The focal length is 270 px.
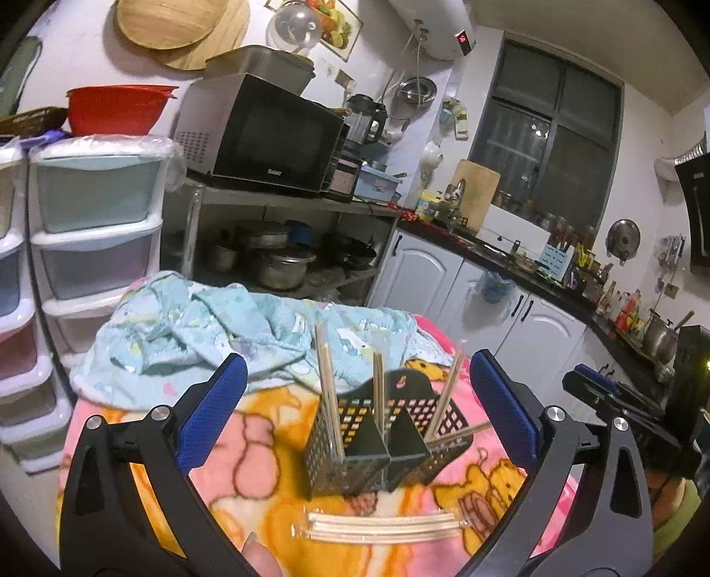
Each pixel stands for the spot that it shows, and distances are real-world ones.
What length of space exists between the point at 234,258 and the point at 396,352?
677 mm

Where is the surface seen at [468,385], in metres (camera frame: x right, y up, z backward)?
(0.255, -0.231, -0.548)

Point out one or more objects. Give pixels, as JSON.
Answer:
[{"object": "wrapped chopsticks", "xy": [382, 526]}, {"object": "black utensil caddy", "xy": [386, 440]}]

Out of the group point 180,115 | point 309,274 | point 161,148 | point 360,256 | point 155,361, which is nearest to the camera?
point 155,361

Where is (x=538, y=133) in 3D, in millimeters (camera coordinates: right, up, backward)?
(1442, 1168, -1548)

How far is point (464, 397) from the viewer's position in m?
0.510

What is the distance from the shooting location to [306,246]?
42.86 inches

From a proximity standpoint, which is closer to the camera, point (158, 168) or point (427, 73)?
point (158, 168)

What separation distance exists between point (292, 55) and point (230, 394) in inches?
28.26

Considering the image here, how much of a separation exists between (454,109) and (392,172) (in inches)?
26.49

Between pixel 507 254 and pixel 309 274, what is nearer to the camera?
pixel 309 274

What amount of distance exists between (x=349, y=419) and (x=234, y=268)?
82.4 centimetres

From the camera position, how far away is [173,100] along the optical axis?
57.1cm

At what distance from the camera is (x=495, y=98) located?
1.635 metres

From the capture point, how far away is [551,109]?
4.654 ft

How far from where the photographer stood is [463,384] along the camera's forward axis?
1.794 feet

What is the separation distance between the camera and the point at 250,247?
90.3 centimetres

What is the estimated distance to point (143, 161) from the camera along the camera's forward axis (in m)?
0.362
